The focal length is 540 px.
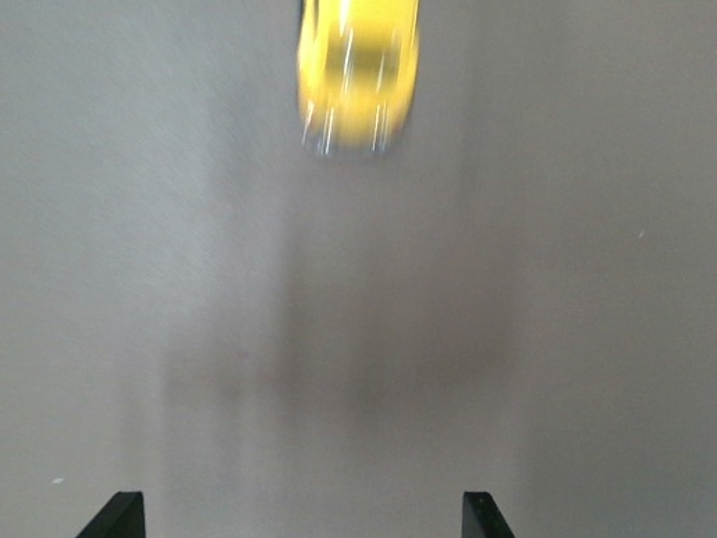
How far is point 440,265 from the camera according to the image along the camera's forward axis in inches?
9.40

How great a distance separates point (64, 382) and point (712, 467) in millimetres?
306

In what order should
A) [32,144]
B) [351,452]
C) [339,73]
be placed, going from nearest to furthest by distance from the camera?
[339,73], [32,144], [351,452]

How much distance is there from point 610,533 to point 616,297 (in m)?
0.117

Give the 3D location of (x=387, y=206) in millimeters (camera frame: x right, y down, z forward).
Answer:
(12, -26, 234)

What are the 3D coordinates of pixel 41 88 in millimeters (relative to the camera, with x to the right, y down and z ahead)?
(-125, -71, 211)

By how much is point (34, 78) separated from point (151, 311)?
0.102 meters

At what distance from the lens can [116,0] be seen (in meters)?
0.212

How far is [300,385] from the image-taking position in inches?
9.25

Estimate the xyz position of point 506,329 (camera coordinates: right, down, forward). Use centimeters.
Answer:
(6.7, 2.8, 24.5)

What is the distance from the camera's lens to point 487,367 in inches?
9.68

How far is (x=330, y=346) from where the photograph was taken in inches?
9.26

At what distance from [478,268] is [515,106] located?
0.071 m

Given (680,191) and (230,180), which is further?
(680,191)

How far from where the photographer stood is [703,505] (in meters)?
0.267

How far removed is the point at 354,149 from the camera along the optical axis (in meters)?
0.229

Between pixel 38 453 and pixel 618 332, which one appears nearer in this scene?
pixel 38 453

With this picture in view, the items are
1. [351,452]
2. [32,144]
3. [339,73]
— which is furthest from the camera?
[351,452]

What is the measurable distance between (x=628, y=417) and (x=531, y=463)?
0.052 m

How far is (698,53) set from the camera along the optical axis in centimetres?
24.6

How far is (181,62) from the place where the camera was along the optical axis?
0.713 ft

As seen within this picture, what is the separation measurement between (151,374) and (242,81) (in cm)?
12.8
